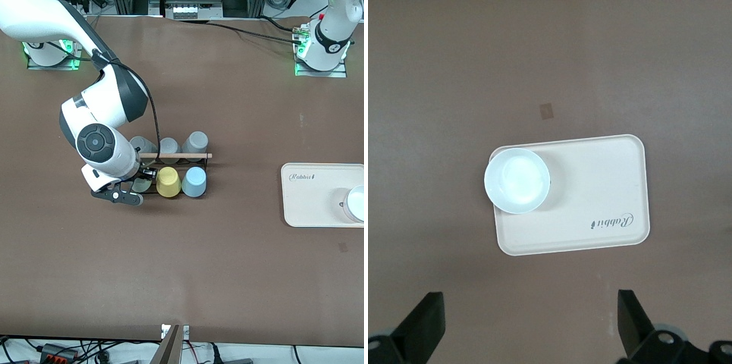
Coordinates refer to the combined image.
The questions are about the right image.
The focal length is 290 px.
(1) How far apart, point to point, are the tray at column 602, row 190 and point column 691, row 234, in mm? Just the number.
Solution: 202
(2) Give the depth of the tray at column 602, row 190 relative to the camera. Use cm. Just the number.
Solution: 58.7
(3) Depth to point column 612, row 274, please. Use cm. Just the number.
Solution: 59.7
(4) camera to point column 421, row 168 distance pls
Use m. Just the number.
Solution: 0.588
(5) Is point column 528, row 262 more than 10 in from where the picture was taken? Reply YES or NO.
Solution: YES.
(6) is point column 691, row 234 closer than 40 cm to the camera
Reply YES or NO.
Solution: NO.
